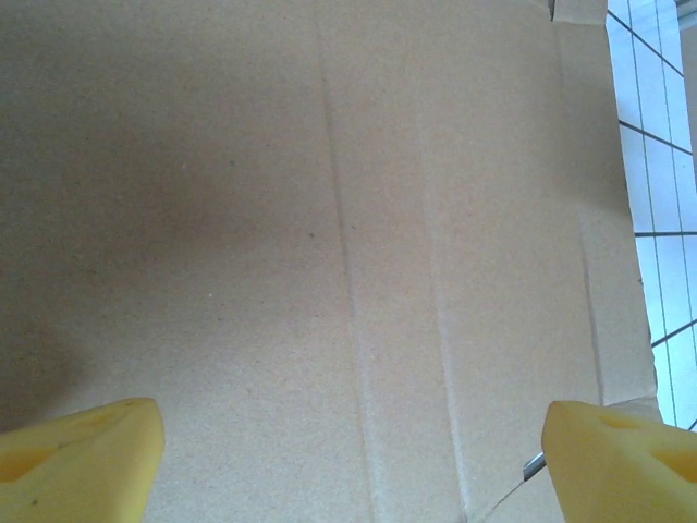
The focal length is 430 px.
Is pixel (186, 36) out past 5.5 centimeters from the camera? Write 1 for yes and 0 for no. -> 1
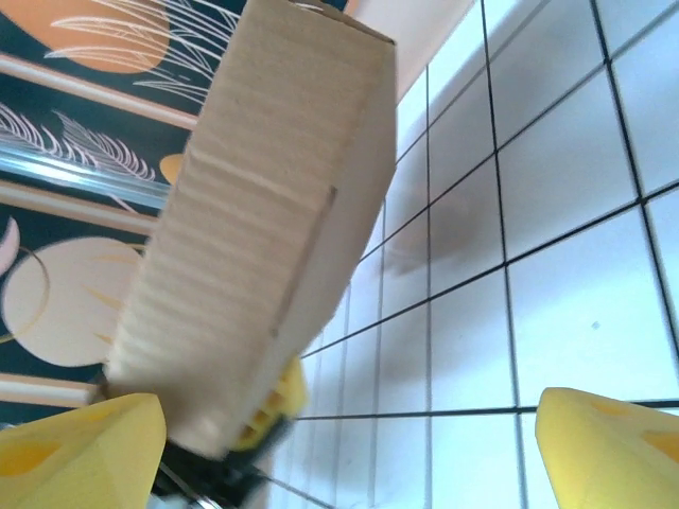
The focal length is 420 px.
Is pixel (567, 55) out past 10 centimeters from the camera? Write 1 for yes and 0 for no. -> 1
